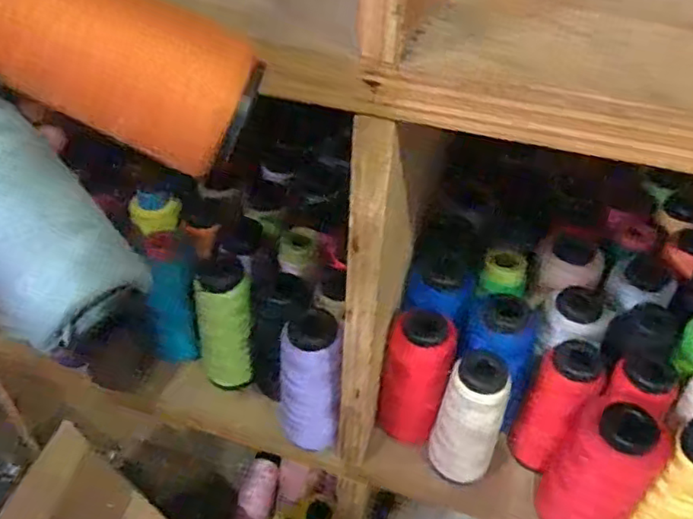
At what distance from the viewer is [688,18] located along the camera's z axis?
27.9 centimetres

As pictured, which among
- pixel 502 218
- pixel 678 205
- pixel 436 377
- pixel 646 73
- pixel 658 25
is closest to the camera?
pixel 646 73

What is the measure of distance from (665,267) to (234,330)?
1.078 feet

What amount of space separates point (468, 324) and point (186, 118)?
0.259m

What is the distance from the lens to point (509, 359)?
0.407m

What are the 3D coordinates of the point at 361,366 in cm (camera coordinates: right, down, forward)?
(0.9, 6.5, 36.6)

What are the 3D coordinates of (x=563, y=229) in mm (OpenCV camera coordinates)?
(168, -23, 465)

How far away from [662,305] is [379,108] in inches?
11.68

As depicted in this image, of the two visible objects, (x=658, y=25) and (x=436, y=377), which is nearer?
(x=658, y=25)

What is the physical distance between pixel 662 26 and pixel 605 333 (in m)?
0.211

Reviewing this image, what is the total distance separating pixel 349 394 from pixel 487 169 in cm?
20.8

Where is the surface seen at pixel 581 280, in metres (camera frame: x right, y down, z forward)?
(0.172, 0.016, 0.440)

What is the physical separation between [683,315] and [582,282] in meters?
0.070

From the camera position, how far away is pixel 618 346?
403 mm

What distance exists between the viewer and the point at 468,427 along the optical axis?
389mm

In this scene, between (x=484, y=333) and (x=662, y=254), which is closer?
(x=484, y=333)

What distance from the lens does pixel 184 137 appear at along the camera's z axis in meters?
0.225

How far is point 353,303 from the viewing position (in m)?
0.328

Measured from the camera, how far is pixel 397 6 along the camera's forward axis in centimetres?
21.5

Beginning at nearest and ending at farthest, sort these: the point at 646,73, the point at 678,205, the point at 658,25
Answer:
the point at 646,73, the point at 658,25, the point at 678,205

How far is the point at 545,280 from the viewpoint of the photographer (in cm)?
43.6

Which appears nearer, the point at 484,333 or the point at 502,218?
the point at 484,333

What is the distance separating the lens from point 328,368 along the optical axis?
1.299ft
